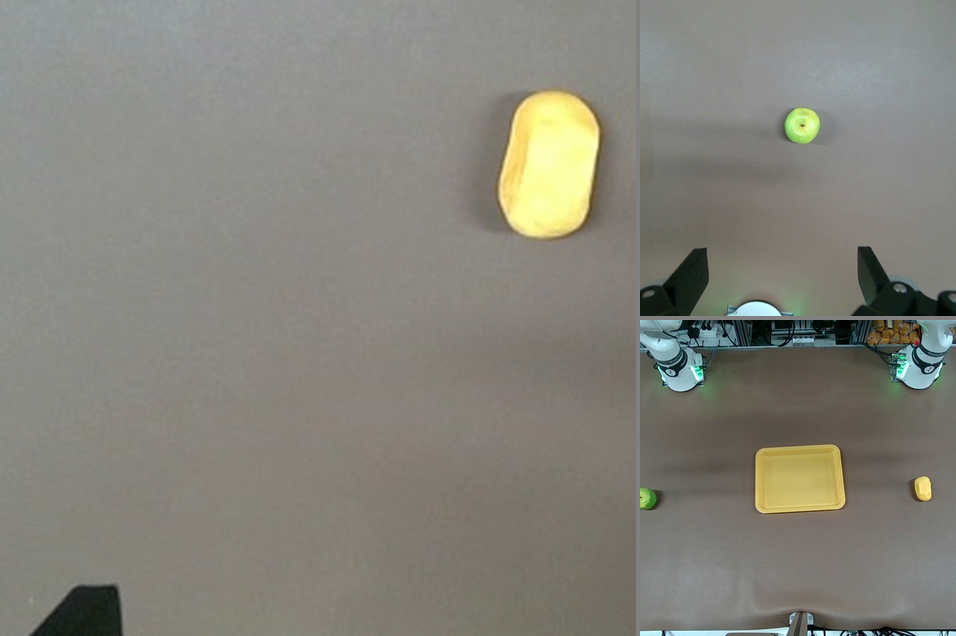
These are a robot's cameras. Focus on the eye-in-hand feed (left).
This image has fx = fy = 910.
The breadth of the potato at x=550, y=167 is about 2.4 inches.
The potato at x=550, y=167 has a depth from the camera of 22.2 inches.
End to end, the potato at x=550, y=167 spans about 3.7 inches.
